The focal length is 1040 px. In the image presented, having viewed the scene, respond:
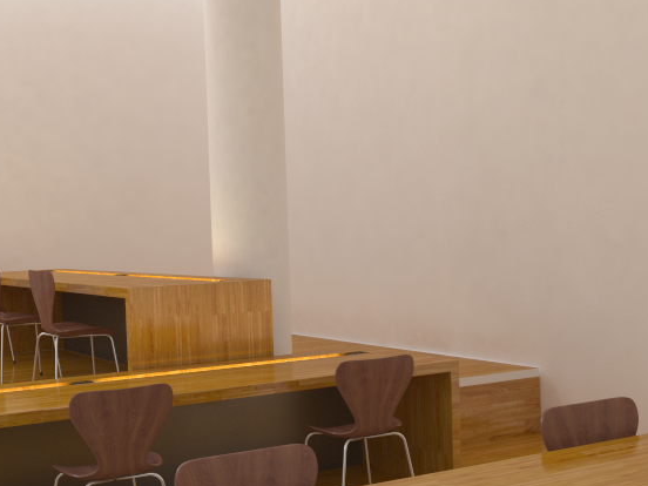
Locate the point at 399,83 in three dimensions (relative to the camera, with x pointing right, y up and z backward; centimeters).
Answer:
(51, 108, -715)

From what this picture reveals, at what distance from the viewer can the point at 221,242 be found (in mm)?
5667

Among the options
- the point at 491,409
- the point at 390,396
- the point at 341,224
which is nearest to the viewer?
the point at 390,396

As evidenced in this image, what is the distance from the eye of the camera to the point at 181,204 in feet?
29.2

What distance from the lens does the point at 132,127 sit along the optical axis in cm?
865

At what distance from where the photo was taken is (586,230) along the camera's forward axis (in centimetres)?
579

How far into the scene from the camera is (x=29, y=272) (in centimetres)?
527

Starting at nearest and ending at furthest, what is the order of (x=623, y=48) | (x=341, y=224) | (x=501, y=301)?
(x=623, y=48) < (x=501, y=301) < (x=341, y=224)

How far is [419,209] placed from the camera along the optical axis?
23.0 ft

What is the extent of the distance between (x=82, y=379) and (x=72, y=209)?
161 inches

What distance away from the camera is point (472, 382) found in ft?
19.1

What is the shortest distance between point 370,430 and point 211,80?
2.32 metres

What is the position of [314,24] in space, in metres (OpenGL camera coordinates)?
(-0.08, 1.68, -8.02)

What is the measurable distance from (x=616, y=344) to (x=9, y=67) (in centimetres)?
509

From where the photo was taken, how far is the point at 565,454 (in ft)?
9.22

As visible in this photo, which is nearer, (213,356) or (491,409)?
(213,356)

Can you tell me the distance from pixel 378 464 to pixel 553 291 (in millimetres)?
1522

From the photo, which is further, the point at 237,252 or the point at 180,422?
the point at 237,252

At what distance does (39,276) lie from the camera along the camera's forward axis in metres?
5.12

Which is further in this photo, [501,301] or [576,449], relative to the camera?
[501,301]

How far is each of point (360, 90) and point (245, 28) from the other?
2053 mm

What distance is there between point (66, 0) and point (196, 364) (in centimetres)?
453

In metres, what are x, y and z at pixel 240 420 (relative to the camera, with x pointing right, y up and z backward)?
(-0.41, -0.86, -5.00)
